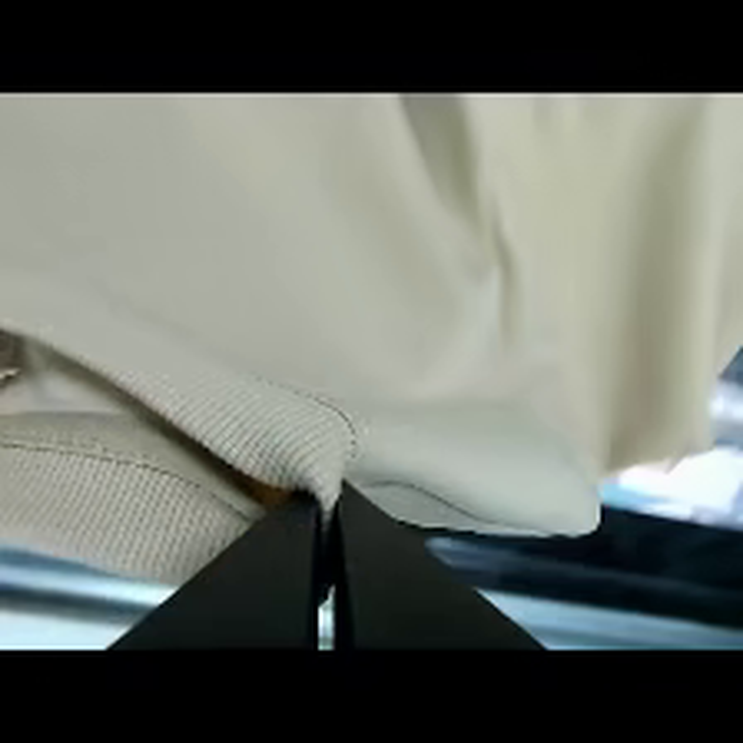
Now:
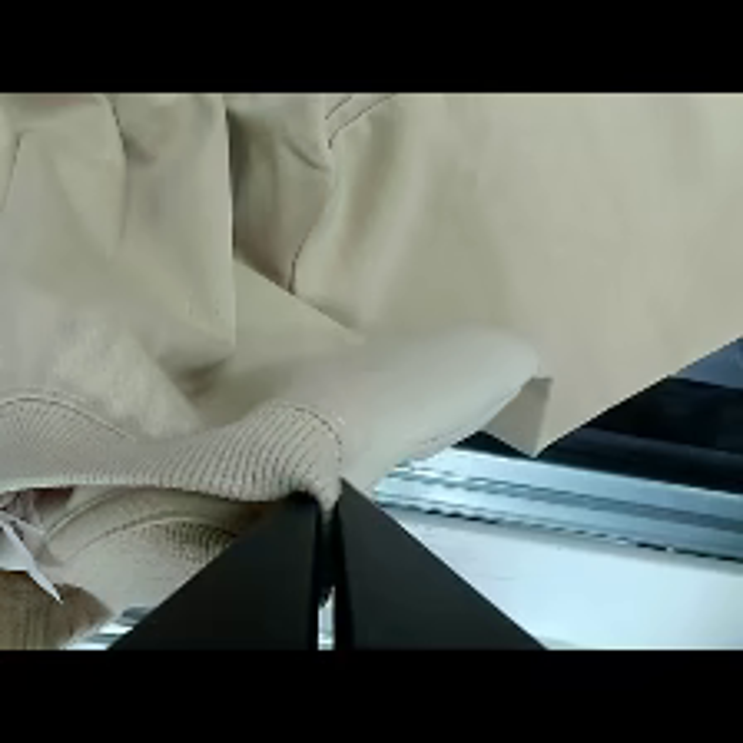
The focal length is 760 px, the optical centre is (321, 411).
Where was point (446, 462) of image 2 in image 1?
hidden
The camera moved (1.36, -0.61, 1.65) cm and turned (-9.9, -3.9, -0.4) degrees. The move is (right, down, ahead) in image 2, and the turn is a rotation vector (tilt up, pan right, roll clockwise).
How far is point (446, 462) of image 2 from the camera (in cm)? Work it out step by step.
Same point in image 1: hidden, so can't triangulate
Estimated depth ≈ 41.2 cm
